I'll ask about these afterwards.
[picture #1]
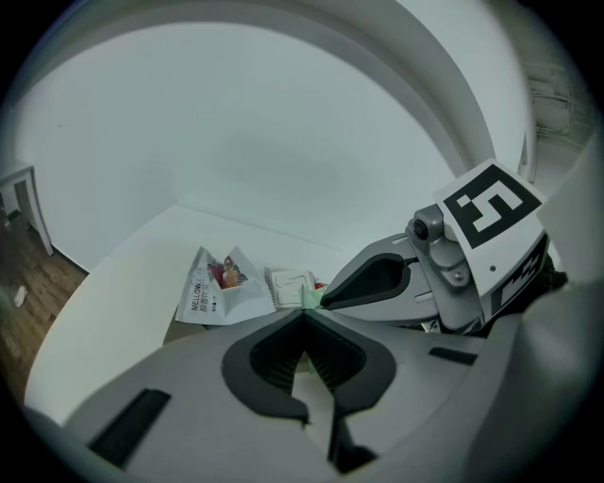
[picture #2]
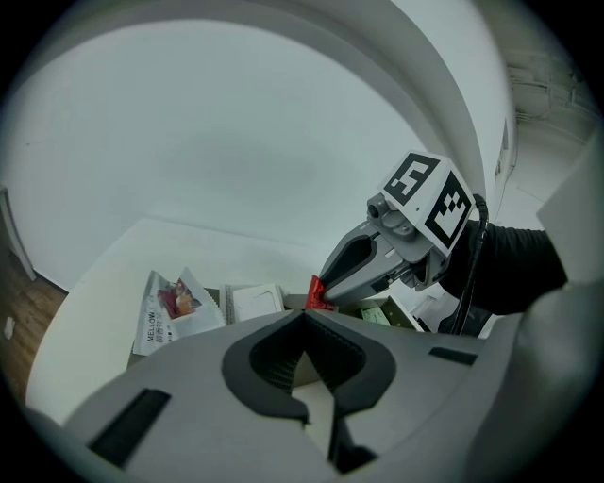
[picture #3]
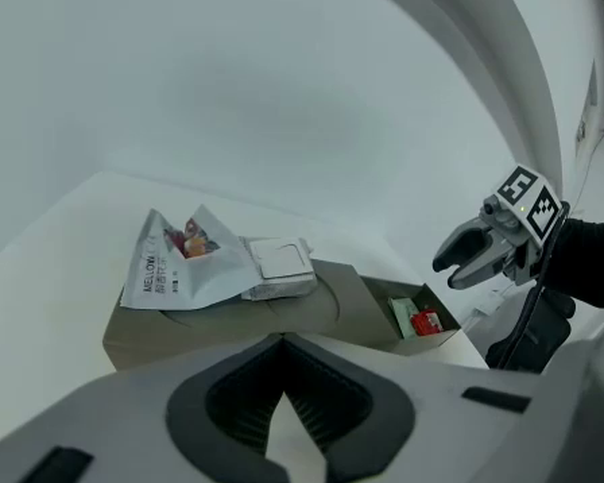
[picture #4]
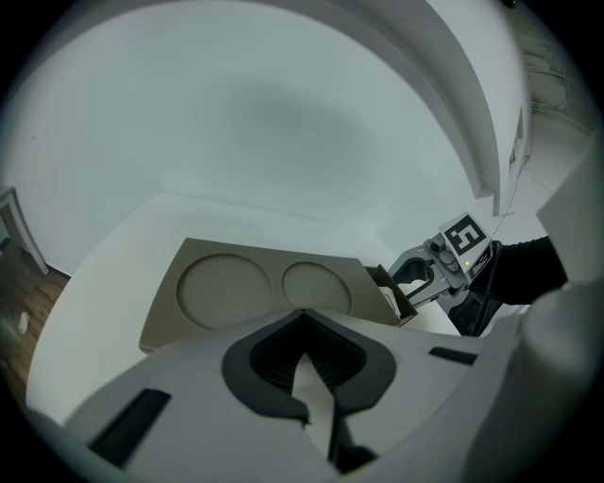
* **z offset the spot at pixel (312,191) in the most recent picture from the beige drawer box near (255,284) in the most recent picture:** 29 centimeters
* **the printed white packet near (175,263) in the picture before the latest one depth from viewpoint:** 13 centimeters
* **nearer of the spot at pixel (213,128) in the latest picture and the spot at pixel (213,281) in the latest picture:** The spot at pixel (213,281) in the latest picture
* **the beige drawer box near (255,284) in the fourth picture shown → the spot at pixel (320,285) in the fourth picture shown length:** 7 centimeters
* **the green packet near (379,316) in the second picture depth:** 30 centimeters
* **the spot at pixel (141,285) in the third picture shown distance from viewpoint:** 11 centimeters
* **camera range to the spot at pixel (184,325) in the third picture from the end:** 9 centimeters
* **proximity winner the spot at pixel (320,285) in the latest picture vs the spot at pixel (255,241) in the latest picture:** The spot at pixel (320,285) in the latest picture
